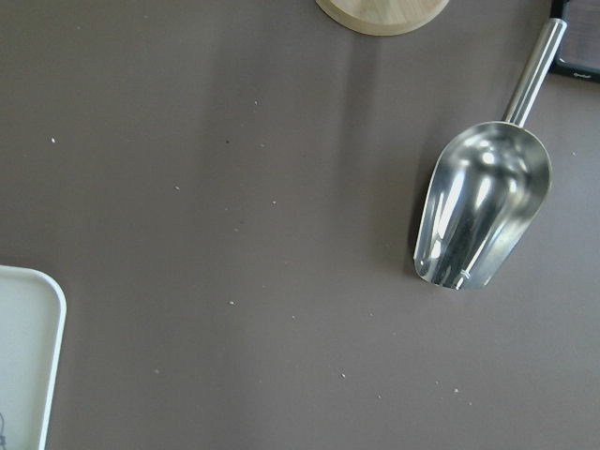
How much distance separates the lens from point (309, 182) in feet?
1.277

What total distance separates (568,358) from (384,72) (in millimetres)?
314

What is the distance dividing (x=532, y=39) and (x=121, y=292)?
44.4cm

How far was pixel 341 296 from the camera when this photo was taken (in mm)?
386

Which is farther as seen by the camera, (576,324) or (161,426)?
(576,324)

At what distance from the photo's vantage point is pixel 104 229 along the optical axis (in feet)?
1.228

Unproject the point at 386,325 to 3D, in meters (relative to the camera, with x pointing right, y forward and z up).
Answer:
(0.077, 0.388, -0.092)

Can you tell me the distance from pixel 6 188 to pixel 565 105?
0.512 metres

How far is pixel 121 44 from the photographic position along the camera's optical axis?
383mm

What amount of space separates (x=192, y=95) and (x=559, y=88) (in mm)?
343

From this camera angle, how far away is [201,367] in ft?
1.229

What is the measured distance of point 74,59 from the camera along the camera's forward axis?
1.245ft

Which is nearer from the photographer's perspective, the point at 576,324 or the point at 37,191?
the point at 37,191

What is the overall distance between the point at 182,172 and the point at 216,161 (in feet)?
0.101

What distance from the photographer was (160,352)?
0.373 m

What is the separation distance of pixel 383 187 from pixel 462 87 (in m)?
0.120

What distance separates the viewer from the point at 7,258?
0.367 m

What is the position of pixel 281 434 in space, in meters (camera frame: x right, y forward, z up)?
(-0.017, 0.377, -0.183)

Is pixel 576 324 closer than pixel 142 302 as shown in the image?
No

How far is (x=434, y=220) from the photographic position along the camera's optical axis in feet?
1.218

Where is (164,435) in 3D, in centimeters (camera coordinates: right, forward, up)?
(-11.7, 37.0, -18.1)
